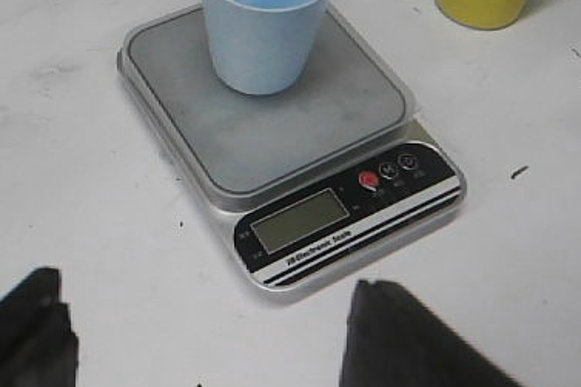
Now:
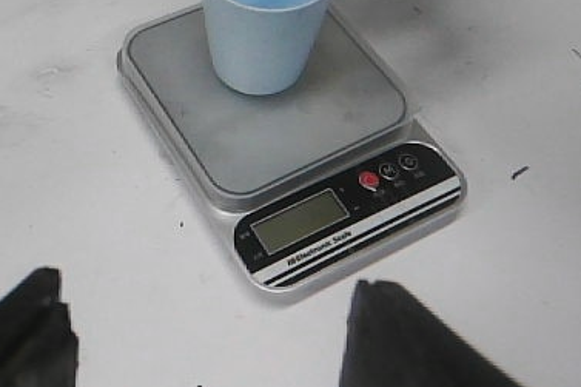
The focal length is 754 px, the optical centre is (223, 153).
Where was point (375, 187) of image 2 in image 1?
[374, 186]
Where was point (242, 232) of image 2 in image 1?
[242, 231]
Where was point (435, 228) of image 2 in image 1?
[434, 228]
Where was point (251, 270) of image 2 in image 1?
[251, 270]
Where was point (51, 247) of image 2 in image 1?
[51, 247]
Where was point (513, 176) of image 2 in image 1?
[513, 176]
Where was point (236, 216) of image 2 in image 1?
[236, 216]
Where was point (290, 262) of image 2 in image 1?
[289, 262]
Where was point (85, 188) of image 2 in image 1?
[85, 188]
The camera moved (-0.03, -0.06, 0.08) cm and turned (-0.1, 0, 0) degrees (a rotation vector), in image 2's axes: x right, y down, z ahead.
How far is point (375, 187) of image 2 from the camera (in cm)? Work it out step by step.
Match in image 1: (374, 186)
Lens distortion: small
Corrected for the turn = (374, 186) rotated by (0.1, 0, 0) degrees = (374, 185)
Parallax in y = 185 - 187 = -2 px, too small to triangulate
Depth: about 43.6 cm
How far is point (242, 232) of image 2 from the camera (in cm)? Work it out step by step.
Match in image 1: (242, 231)
Lens distortion: small
Corrected for the turn = (242, 231) rotated by (0.1, 0, 0) degrees = (242, 230)
Parallax in y = 230 - 232 = -2 px, too small to triangulate
Depth: about 41.7 cm
